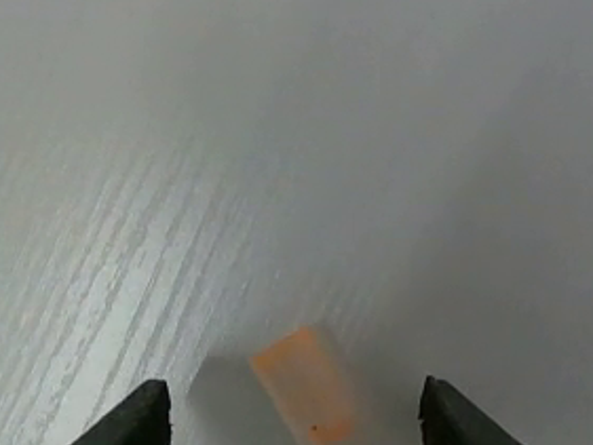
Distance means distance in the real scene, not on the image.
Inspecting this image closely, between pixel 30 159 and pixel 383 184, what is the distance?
0.069 meters

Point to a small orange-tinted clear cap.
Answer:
[313, 418]

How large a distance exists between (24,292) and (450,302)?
84 millimetres

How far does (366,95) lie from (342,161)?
1.3 cm

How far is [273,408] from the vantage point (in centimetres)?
15.6

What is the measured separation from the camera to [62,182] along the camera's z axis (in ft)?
0.536

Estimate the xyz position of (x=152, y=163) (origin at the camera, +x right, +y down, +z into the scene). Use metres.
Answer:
(-0.027, -0.011, 0.160)

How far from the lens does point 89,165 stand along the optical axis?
0.533 ft

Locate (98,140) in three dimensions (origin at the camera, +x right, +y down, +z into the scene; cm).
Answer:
(-3.8, -1.6, 16.2)

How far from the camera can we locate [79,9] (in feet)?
0.535

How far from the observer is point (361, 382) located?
0.153m

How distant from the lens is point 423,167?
5.98 inches

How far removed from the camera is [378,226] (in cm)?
15.3

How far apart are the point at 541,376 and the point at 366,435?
0.112 ft

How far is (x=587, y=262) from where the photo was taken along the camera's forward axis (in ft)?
0.482
